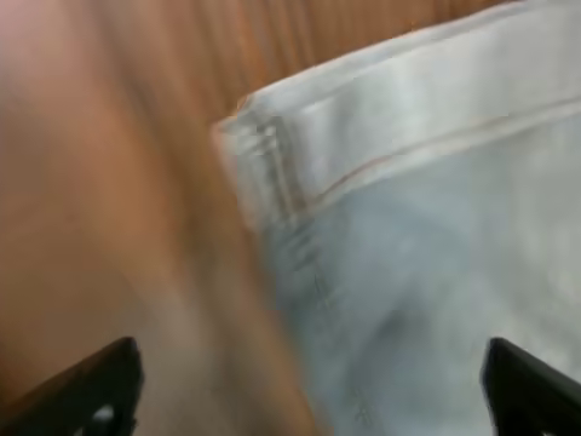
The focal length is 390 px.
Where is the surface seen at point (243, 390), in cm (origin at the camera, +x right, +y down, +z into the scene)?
(-2.1, 7.8, 17.8)

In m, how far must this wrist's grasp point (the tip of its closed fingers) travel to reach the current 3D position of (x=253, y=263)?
0.059

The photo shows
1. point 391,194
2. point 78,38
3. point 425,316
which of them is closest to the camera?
point 78,38

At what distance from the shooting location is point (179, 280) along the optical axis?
0.149 m

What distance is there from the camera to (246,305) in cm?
15.7

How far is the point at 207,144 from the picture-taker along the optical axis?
0.419ft

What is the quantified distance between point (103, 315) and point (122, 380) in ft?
0.236

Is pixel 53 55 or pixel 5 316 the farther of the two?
pixel 5 316

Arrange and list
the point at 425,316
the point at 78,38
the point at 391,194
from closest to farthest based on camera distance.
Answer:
1. the point at 78,38
2. the point at 391,194
3. the point at 425,316

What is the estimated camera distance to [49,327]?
0.502 ft

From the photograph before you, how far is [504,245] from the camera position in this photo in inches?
6.05

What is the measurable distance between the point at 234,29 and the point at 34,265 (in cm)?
10.5

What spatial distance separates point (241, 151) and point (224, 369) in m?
0.097

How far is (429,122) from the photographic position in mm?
129

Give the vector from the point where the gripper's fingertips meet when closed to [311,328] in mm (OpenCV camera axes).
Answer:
(4, 13, 70)

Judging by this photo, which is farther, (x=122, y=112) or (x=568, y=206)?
(x=568, y=206)

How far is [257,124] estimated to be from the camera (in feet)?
0.415

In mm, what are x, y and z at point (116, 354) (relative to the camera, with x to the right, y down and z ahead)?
(-37, 29, 87)

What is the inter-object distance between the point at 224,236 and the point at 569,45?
131mm

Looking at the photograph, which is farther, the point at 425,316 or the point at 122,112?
the point at 425,316

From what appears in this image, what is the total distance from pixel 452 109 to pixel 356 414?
15.1cm

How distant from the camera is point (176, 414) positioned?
18.1 cm

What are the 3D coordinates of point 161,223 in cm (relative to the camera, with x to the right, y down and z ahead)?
(-4.4, 0.2, 13.8)

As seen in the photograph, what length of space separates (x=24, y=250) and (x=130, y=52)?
0.251 ft

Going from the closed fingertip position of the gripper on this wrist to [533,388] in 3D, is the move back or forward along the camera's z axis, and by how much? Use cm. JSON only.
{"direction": "back", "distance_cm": 2.4}

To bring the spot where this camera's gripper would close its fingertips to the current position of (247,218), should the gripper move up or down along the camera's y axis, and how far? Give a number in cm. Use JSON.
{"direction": "up", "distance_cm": 3.4}

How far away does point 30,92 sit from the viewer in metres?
0.119
